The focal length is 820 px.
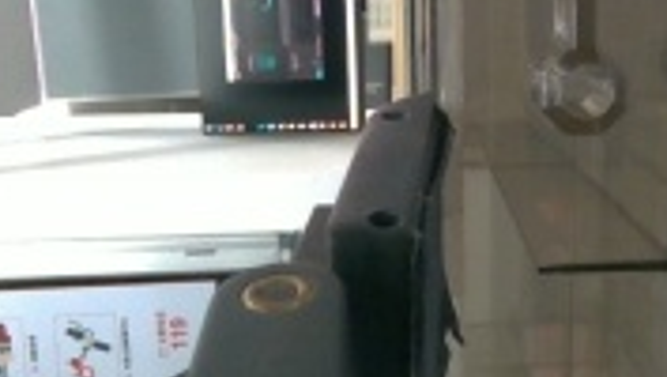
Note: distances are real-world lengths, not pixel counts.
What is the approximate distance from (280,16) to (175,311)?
624 millimetres

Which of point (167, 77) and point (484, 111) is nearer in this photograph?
point (484, 111)

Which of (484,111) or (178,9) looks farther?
(178,9)

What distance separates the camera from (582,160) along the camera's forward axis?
9.3 cm

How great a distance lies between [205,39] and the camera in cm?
176.1

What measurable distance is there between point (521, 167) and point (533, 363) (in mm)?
24

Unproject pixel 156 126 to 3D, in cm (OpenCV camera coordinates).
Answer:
(-40.4, -15.1, 201.8)

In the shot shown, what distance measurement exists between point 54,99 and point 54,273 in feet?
2.215

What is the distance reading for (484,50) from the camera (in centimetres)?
9.2

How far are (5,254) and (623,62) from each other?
1.527m

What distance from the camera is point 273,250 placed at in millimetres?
1456

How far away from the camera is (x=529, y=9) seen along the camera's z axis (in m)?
0.090

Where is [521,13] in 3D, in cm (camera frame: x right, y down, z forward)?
(2.1, -2.0, 9.0)

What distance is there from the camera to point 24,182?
4.837 feet

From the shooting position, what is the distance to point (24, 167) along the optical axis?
5.274ft

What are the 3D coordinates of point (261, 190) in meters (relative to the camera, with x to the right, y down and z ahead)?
(-0.114, 0.000, 1.442)

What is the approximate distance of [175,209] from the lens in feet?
4.805

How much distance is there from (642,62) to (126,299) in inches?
58.32

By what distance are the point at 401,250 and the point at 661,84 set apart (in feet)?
0.128

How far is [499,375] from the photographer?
98 millimetres
